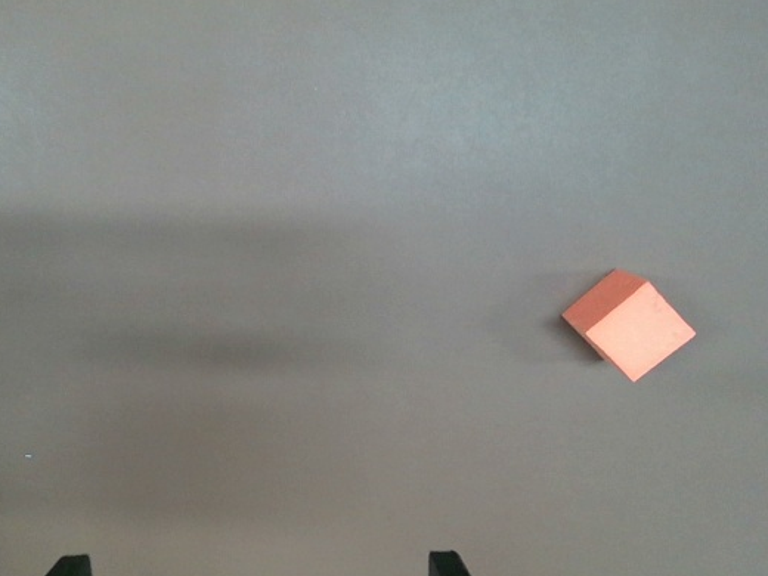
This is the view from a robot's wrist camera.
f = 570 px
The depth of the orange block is 45.5 centimetres.
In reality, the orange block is 8.2 centimetres wide.
